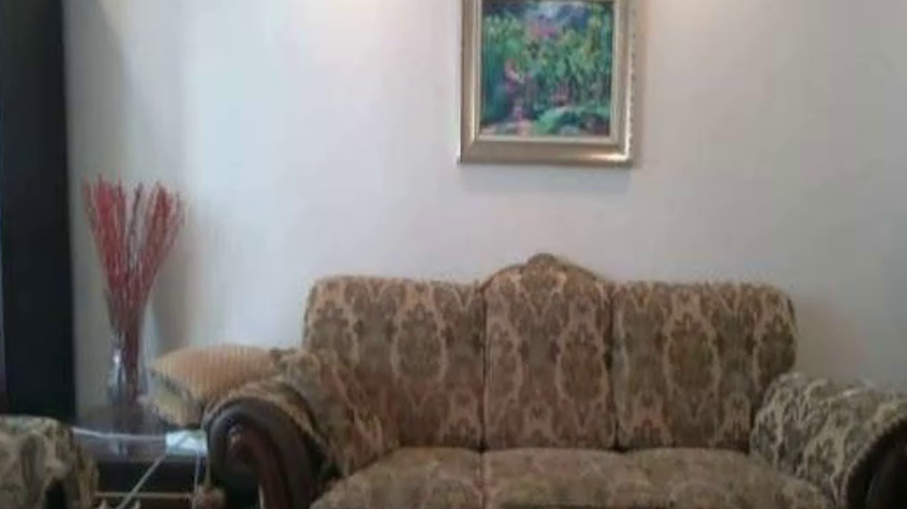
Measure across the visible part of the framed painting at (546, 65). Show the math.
Real size ≈ 79.5 cm
Opposite edges: (463, 64), (633, 68)
Size in pixels = √((633 - 463)² + (68 - 64)²) = 170 px
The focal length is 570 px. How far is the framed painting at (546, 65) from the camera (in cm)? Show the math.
Depth = focal length × real size / size in pixels = 570 × 79.5 / 170 = 266.6 cm
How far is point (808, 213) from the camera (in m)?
2.672
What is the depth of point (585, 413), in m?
2.336
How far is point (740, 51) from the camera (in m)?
2.646
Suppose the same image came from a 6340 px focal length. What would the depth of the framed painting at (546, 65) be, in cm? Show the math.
Depth = focal length × real size / size in pixels = 6340 × 79.5 / 170 = 2964.9 cm
